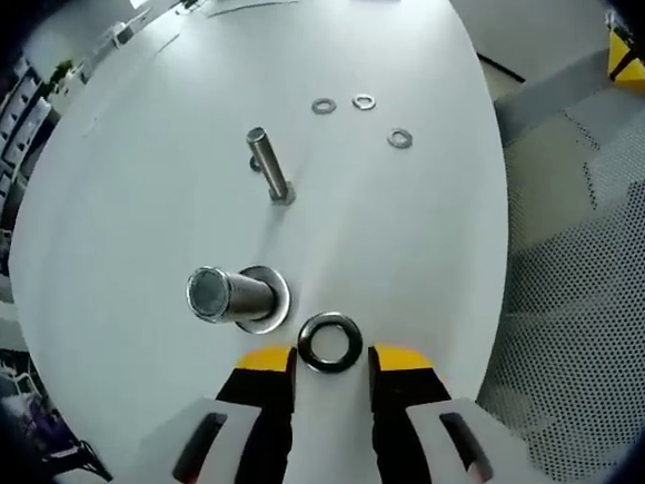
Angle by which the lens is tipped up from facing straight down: 16°
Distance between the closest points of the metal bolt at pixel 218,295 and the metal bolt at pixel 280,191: 52 mm
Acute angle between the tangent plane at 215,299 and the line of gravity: 77°
